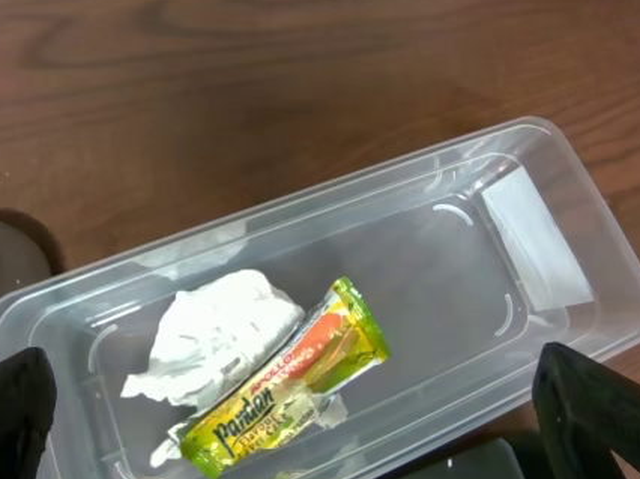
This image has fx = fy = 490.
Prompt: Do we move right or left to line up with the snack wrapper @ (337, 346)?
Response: right

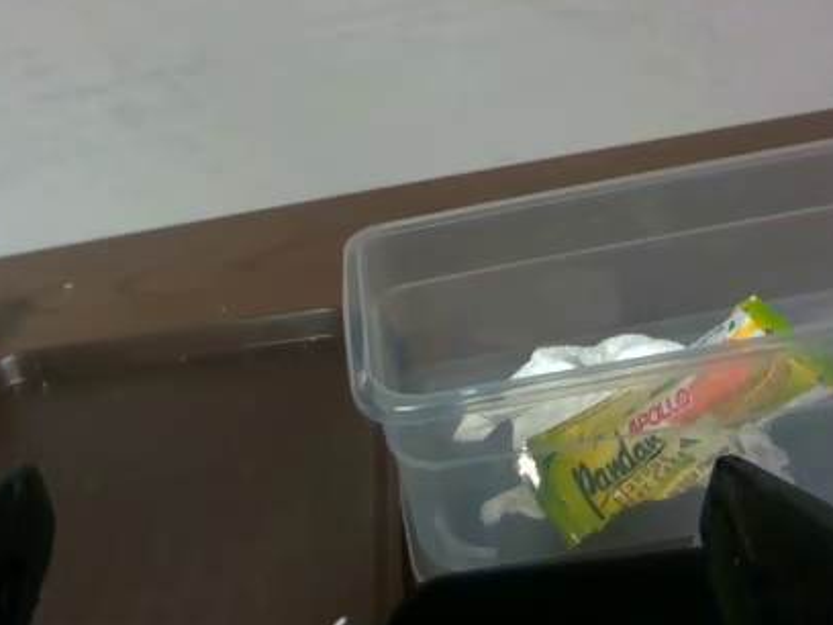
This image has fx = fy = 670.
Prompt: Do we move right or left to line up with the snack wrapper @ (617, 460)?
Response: right

